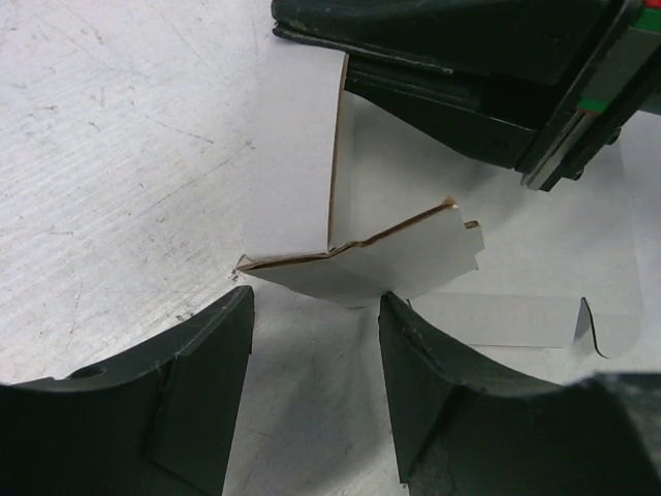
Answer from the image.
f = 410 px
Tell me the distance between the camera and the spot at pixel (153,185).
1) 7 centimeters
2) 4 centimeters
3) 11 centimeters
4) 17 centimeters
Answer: 4)
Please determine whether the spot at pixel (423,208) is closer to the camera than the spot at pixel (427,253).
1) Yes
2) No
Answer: 2)
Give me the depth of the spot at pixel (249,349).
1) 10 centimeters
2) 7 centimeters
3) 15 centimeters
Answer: 3)
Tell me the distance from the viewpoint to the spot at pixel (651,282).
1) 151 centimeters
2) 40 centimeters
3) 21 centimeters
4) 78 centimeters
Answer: 3)
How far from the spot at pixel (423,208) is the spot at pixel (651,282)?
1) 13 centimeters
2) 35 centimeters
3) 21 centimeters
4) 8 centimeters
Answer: 1)
